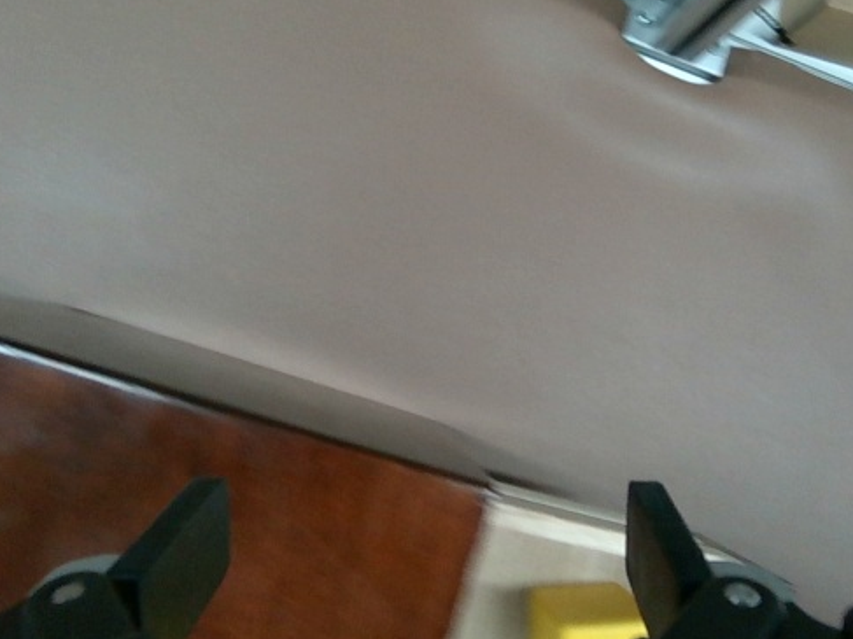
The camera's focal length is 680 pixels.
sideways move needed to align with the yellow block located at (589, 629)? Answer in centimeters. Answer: right: 8.0 cm
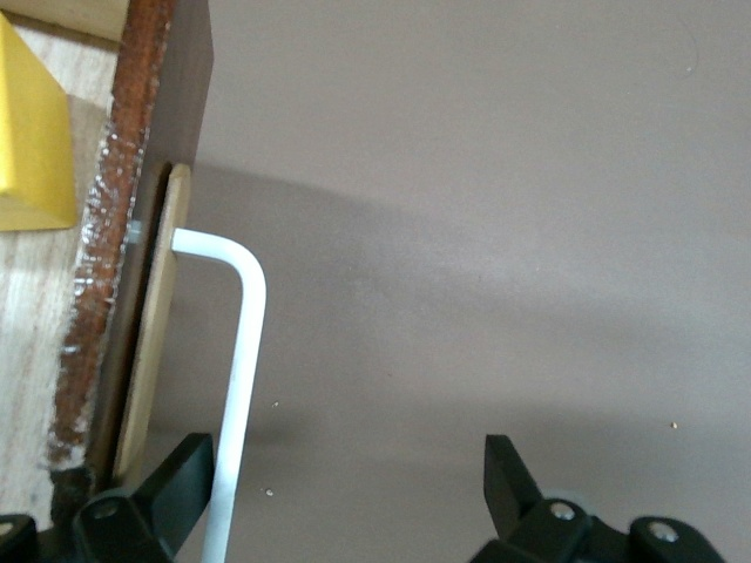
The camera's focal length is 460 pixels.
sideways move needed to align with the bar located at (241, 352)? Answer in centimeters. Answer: left: 3.0 cm
